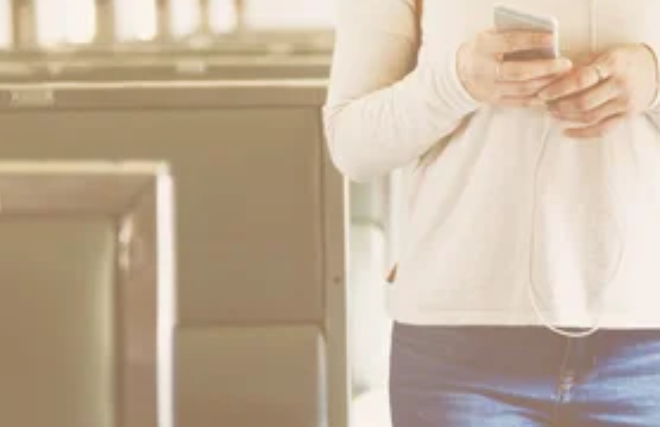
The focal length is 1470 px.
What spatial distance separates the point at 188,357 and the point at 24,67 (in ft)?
8.91

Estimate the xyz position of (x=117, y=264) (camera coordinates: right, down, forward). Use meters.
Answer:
(-0.17, 0.04, 1.19)

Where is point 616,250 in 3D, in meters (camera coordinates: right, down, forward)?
(0.30, 0.04, 1.52)

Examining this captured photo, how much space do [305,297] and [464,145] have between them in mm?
1190

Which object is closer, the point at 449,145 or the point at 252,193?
the point at 449,145

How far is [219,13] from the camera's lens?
81.5 feet

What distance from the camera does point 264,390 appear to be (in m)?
2.63

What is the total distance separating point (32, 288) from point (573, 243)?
603mm

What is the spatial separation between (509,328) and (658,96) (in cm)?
29

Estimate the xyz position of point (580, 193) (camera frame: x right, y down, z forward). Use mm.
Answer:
(265, -21, 1537)

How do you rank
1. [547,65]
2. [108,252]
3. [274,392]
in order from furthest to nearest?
1. [274,392]
2. [547,65]
3. [108,252]

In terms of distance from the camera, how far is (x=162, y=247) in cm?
119

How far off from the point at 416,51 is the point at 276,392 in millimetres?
1095

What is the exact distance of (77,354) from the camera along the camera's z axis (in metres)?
1.18

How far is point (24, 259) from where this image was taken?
119 centimetres

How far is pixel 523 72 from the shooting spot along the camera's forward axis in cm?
145

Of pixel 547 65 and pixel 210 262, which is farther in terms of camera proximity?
pixel 210 262

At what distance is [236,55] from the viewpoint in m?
6.15

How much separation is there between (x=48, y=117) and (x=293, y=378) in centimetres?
66

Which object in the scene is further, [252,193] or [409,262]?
[252,193]

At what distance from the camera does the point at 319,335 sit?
8.86 feet

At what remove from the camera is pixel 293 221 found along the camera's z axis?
2726 millimetres

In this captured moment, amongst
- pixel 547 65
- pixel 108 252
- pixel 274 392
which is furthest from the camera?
pixel 274 392
